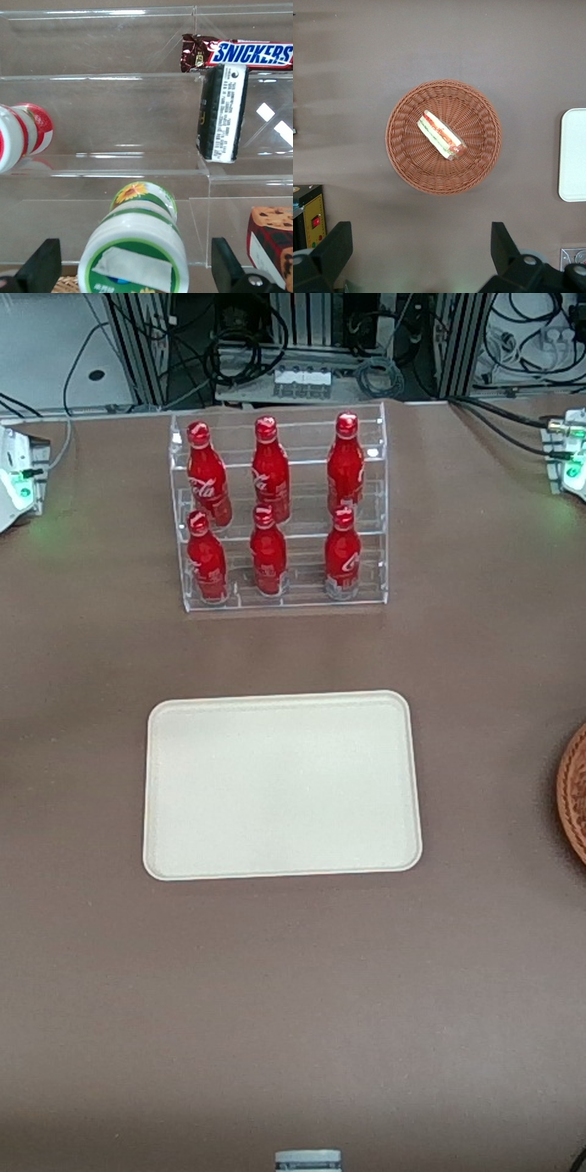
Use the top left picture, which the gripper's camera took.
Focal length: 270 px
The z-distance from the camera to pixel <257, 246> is 7.1 inches.
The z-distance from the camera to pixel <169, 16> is 12.7 inches.
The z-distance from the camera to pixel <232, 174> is 8.2 inches.
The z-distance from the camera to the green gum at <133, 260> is 4.9 inches.
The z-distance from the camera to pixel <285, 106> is 12.5 inches.
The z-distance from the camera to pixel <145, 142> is 13.5 inches.
